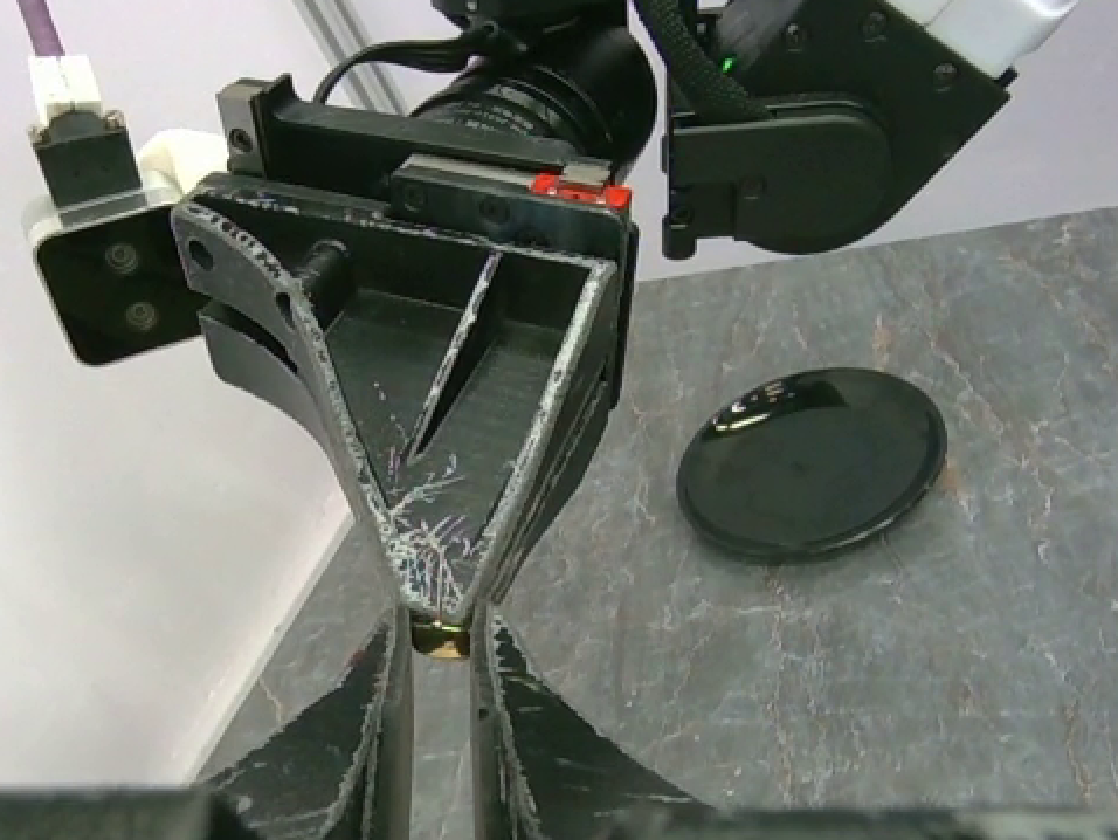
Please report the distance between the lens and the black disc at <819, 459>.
Roughly 53.4 cm.

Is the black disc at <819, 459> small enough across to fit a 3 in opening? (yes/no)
no

